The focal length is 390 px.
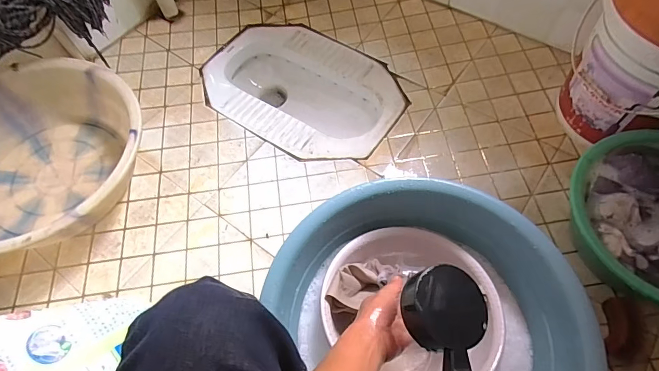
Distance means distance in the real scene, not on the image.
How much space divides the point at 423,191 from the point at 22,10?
96.0 centimetres

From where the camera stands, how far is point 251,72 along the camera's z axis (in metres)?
1.256

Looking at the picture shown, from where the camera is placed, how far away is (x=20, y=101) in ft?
3.374

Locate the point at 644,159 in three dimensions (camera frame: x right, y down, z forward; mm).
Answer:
(624, -52, 779)

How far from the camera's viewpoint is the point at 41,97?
103.0cm

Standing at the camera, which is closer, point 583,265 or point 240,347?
point 240,347

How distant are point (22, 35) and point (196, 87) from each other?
0.402 m

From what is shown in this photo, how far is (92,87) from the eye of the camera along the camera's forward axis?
1000 millimetres

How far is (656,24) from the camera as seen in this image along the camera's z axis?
0.593 meters

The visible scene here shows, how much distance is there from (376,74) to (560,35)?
1.676 feet

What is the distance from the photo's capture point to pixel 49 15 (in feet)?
3.053

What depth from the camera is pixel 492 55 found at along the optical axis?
111.8 cm

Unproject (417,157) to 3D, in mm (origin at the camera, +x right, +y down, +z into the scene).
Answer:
(218, -70, 973)

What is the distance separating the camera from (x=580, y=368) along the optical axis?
55.6 cm

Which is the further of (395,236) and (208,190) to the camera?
(208,190)

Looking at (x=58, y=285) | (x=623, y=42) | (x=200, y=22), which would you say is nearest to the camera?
(x=623, y=42)

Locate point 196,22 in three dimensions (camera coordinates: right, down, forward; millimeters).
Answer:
(-429, -524, 1262)

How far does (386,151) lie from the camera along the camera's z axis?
0.981 metres

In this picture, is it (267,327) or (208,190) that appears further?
(208,190)

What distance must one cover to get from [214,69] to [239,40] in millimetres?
138

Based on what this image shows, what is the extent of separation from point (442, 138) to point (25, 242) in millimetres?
919

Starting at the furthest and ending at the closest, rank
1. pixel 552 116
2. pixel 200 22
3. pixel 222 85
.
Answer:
pixel 200 22 > pixel 222 85 > pixel 552 116

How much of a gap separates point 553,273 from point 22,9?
46.86 inches
